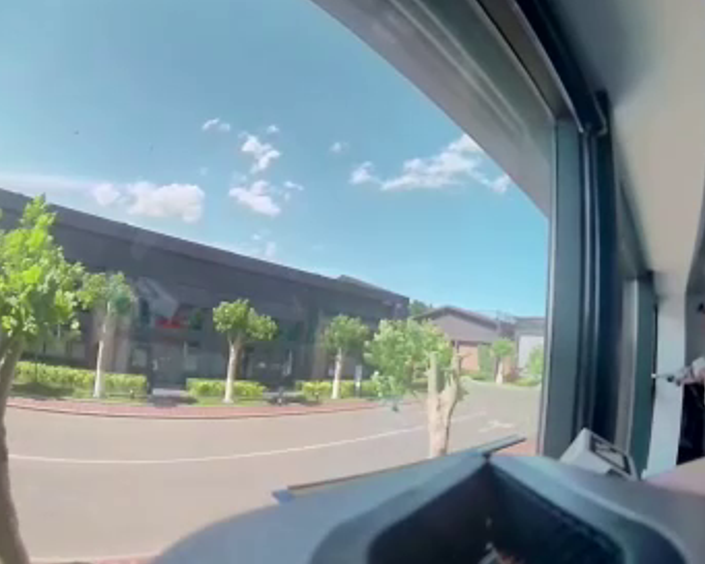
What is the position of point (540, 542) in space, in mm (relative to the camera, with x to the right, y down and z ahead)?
(45, 72, 58)

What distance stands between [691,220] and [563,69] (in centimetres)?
110.4

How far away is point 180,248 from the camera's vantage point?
1.101 feet

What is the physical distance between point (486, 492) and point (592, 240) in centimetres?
56.4

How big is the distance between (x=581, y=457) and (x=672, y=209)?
1.28m

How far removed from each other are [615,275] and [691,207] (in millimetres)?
891

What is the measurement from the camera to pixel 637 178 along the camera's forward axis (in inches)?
28.71

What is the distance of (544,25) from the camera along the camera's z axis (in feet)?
1.16

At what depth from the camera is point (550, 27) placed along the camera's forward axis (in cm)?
35.5

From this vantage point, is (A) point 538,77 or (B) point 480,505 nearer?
(B) point 480,505

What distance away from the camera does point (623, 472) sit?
0.546 ft

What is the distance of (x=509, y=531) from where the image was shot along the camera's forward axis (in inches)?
2.88

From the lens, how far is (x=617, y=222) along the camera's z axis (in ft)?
1.48

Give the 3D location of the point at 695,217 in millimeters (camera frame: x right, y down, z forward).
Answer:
(1360, -310, 760)

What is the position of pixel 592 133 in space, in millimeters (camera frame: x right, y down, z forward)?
(472, -334, 491)

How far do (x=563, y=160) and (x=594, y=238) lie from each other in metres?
0.19

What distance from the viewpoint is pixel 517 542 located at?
0.225 feet

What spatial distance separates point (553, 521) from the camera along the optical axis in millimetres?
53

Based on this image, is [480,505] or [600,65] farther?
[600,65]

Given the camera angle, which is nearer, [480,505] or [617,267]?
[480,505]

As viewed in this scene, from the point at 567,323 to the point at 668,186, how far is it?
84.1 cm
